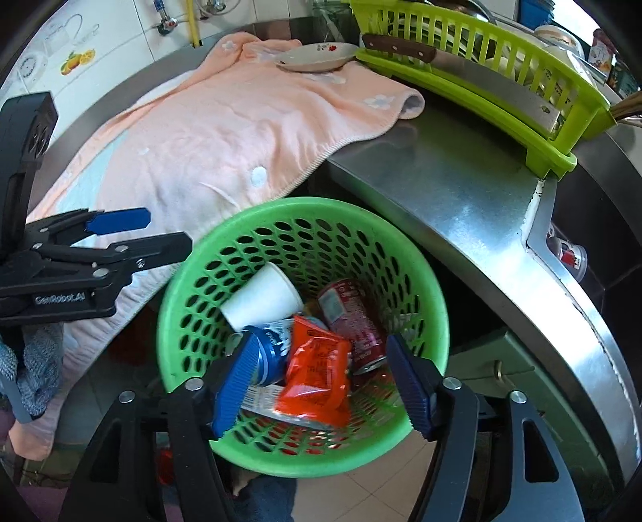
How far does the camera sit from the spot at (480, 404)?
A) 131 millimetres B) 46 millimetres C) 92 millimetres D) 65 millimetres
D) 65 millimetres
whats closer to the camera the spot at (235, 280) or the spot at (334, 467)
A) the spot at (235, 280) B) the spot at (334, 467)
B) the spot at (334, 467)
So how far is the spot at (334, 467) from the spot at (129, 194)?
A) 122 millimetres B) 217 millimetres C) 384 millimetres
C) 384 millimetres
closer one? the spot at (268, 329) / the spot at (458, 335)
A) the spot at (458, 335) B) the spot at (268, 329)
B) the spot at (268, 329)
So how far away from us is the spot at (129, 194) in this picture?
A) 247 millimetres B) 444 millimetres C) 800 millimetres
A) 247 millimetres
